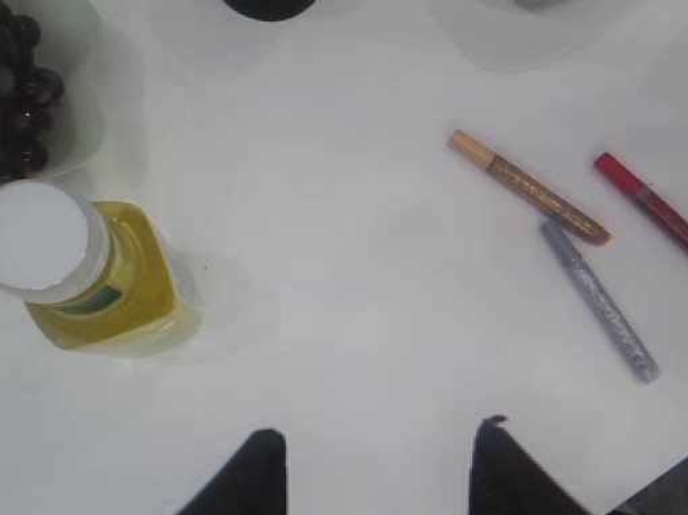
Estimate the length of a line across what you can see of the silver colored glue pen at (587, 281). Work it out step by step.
Actual size ≈ 12.9 cm
Endpoints: (547, 221), (652, 379)
Apparent size = √((652 − 547)² + (379 − 221)²) = 190 px
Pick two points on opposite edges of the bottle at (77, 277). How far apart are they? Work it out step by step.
Actual size ≈ 6.5 cm
Endpoints: (34, 320), (143, 213)
Apparent size = √((143 − 34)² + (320 − 213)²) = 153 px
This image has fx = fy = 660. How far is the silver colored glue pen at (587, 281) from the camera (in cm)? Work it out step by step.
Depth = focal length × actual size / apparent size = 660 × 12.9 / 190 = 44.8 cm
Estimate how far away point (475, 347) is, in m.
0.45
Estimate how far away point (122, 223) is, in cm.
28.9
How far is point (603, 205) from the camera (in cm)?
46.9
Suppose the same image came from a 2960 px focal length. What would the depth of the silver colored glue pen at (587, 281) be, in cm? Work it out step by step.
Depth = focal length × actual size / apparent size = 2960 × 12.9 / 190 = 201.0 cm
